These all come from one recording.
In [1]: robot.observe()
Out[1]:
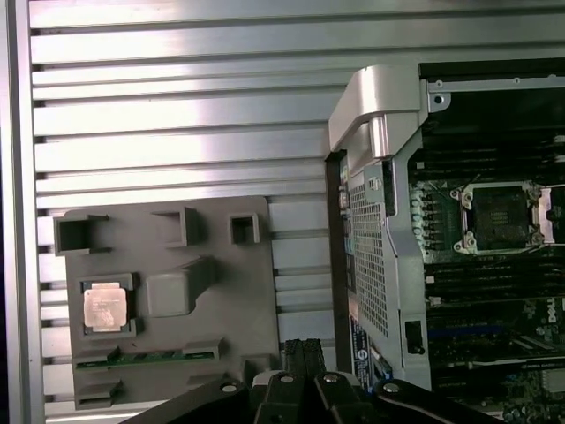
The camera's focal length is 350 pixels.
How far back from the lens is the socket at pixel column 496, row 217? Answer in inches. 14.3
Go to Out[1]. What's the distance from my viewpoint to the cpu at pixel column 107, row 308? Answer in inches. 13.9
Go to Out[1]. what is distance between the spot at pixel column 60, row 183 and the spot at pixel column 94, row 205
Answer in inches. 1.8
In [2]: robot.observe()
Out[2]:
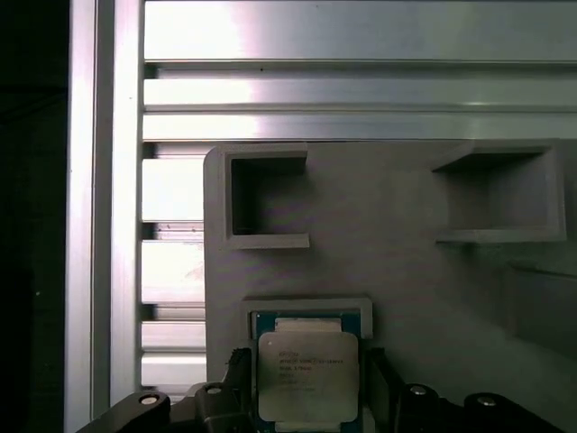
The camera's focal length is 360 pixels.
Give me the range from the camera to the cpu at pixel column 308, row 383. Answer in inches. 5.9
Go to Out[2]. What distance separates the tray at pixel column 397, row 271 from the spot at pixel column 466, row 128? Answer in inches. 3.1
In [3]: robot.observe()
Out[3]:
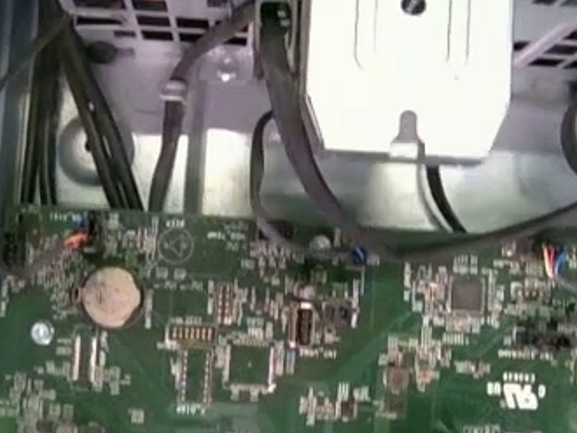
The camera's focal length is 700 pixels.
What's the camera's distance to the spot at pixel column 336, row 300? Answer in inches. 9.5
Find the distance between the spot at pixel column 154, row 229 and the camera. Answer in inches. 9.4
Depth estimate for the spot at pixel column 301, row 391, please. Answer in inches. 9.4
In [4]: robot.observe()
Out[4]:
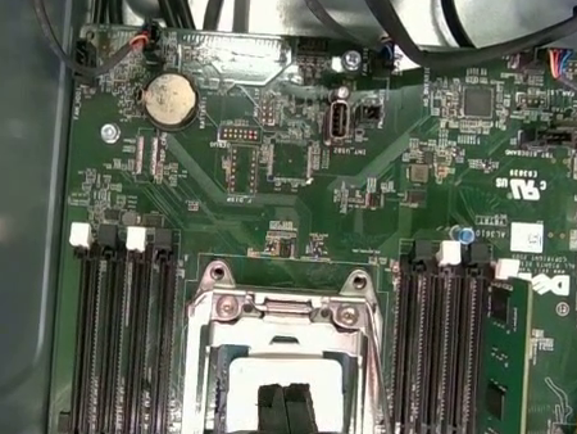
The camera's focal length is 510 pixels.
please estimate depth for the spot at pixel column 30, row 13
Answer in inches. 6.3
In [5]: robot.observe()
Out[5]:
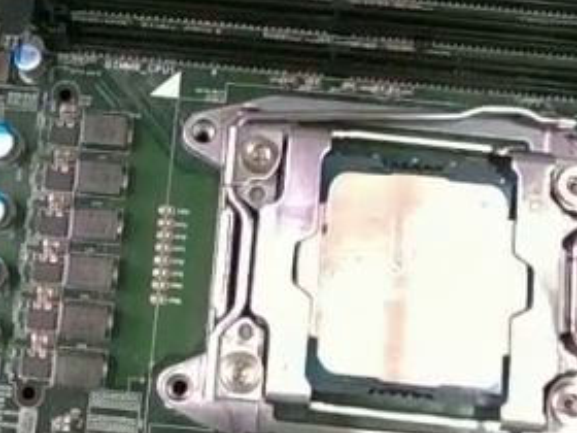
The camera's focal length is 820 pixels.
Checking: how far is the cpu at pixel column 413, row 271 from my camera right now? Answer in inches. 7.0
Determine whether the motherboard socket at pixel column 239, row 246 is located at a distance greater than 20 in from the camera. Nope.
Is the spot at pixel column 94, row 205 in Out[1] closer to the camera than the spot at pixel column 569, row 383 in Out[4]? Nope.
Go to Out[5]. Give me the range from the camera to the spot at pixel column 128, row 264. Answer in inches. 7.0
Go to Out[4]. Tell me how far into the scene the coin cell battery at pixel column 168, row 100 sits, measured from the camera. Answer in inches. 7.6
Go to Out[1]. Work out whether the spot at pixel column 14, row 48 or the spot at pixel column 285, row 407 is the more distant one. spot at pixel column 14, row 48
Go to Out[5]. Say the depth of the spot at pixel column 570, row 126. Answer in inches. 7.5
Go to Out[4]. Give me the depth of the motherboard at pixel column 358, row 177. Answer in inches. 8.1
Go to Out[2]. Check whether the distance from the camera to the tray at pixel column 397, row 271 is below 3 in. Nope.
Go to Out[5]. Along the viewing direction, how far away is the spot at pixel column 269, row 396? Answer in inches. 6.8
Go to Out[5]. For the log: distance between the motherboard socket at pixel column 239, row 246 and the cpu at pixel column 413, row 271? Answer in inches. 1.5
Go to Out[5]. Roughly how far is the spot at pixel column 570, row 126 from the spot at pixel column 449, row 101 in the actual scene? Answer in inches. 1.0
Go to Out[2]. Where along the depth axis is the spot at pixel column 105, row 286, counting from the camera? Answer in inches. 6.9
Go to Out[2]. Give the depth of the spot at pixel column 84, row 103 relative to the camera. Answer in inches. 6.9
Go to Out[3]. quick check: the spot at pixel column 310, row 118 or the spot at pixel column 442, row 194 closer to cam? spot at pixel column 310, row 118
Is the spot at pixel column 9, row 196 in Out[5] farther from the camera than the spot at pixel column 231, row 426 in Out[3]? Nope.
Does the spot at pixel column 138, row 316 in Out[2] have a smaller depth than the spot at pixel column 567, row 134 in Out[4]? Yep.
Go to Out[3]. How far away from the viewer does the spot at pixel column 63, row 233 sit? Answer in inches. 9.3
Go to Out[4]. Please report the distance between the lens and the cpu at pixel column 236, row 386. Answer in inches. 7.5
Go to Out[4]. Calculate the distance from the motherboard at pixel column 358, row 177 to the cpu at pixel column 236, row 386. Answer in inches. 3.7
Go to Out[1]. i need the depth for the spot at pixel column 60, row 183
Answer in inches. 14.9
